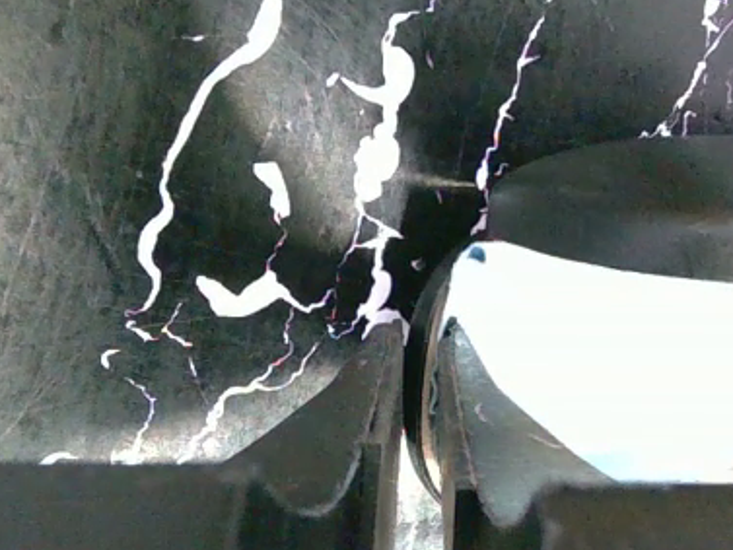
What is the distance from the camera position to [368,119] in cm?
13.8

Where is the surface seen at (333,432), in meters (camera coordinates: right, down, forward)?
(-0.004, 0.019, 0.093)

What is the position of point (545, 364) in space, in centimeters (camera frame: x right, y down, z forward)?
(3.7, 1.9, 15.6)

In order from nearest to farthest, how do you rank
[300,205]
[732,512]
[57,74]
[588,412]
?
[732,512] → [57,74] → [300,205] → [588,412]

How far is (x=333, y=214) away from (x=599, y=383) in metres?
0.07

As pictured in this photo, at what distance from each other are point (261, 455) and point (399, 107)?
7.6 centimetres

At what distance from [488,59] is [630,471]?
0.09 m

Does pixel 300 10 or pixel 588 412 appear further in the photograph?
pixel 588 412

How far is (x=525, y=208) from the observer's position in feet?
0.45

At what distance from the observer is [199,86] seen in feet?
0.41

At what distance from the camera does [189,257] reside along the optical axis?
0.14m

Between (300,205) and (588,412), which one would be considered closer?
(300,205)

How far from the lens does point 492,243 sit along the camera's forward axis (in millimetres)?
148

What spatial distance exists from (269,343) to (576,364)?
6.4 centimetres

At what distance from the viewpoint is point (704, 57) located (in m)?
0.16

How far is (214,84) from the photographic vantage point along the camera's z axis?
0.13 metres

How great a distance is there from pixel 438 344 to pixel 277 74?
0.183ft

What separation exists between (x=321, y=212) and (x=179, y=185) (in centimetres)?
2.6

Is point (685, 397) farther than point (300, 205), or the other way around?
point (685, 397)

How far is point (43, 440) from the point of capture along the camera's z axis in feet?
0.45

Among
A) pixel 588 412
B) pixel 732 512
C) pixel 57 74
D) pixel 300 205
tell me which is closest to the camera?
pixel 732 512

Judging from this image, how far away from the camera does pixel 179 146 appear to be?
128mm

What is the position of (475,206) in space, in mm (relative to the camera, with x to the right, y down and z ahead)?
(22, -14, 152)
